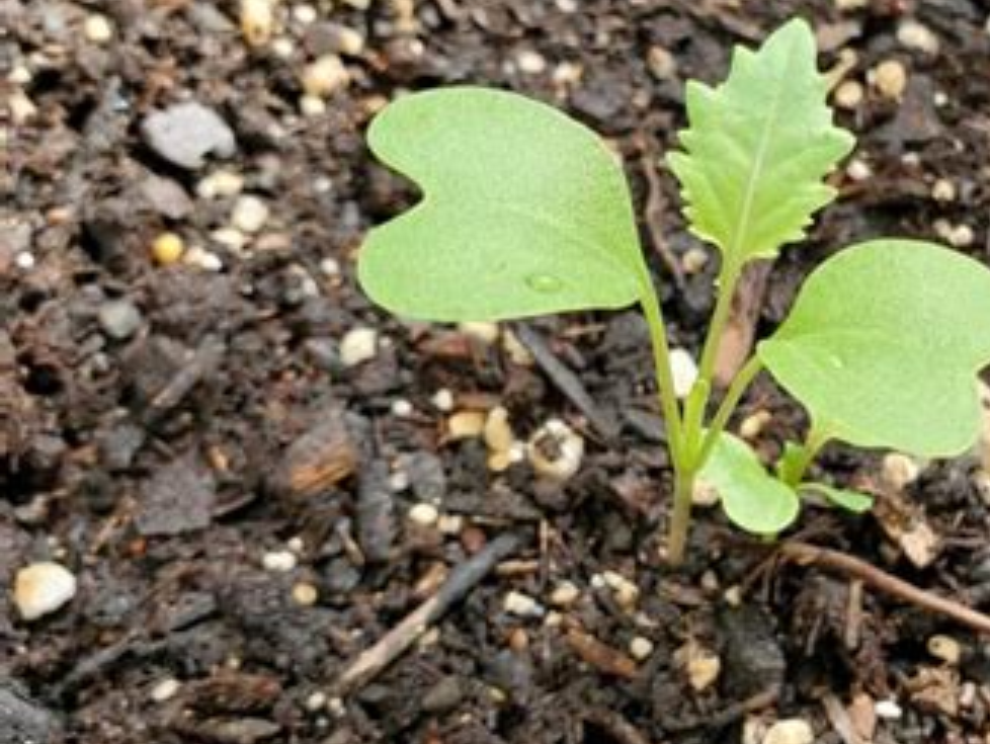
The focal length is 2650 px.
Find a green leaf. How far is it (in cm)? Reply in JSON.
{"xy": [499, 211], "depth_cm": 15.1}
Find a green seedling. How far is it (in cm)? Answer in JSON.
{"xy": [736, 198], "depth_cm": 15.2}
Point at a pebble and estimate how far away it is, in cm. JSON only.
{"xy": [186, 135], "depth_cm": 16.7}
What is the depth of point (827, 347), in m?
0.152
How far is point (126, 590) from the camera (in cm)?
15.8
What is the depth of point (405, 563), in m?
0.162
